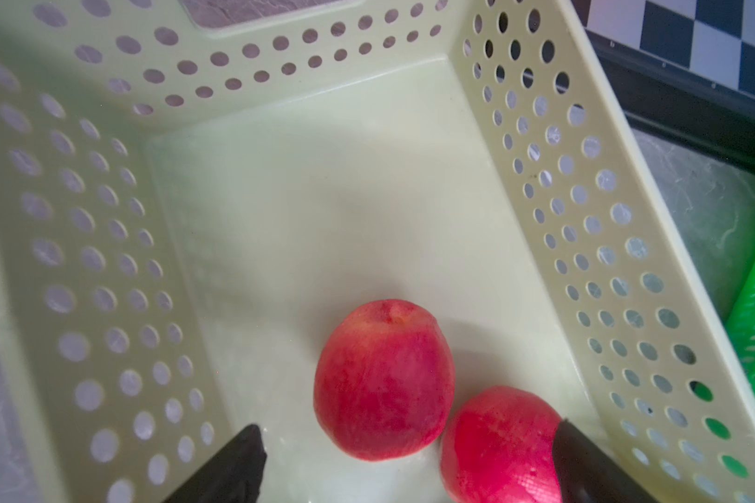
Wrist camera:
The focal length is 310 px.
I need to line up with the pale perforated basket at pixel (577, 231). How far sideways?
8.3 cm to the right.
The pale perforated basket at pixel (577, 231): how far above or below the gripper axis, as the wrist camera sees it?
3.1 cm up.
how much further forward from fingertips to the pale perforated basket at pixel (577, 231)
8.4 cm.
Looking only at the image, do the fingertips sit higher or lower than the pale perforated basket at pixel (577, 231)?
Lower.
